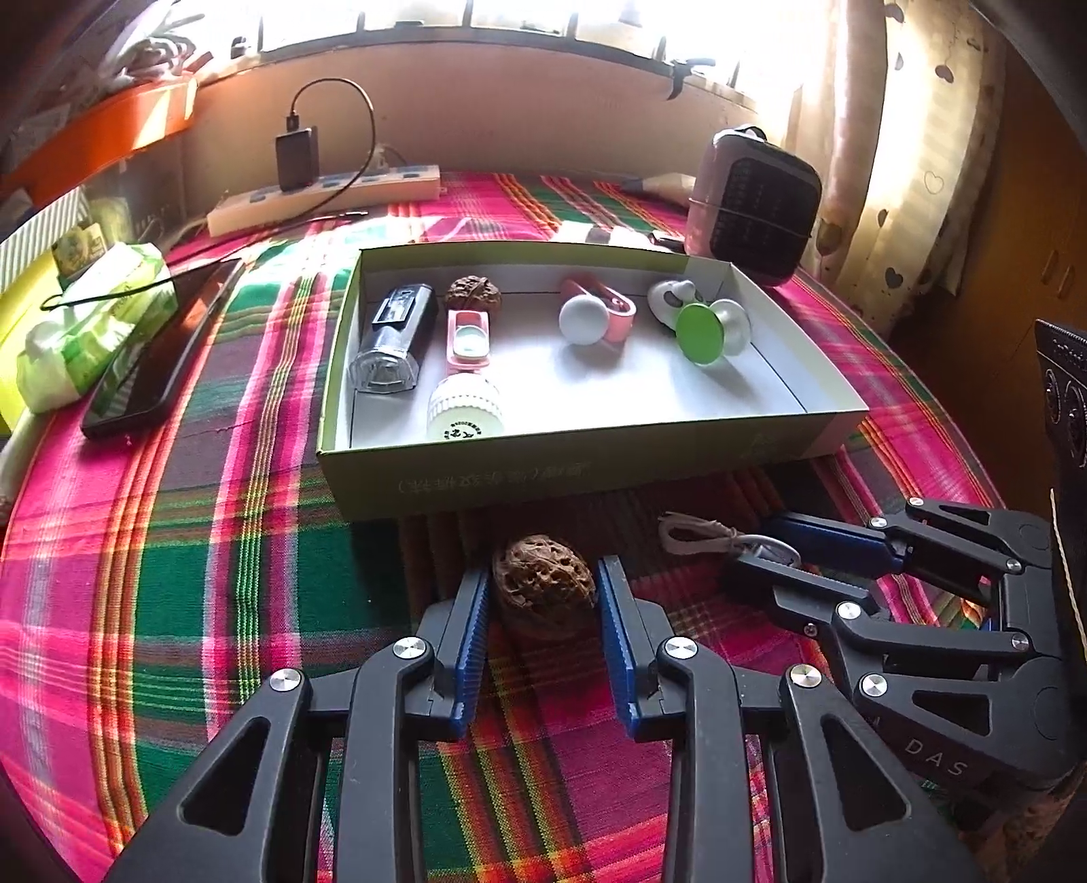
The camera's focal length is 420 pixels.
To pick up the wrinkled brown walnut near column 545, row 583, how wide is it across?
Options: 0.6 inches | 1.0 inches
1.0 inches

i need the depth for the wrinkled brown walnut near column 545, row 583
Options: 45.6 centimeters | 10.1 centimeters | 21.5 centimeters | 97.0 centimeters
10.1 centimeters

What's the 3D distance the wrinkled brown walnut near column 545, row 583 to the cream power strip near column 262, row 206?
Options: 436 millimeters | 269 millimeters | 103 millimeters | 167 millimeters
436 millimeters

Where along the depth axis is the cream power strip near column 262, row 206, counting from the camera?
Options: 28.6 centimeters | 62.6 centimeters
28.6 centimeters

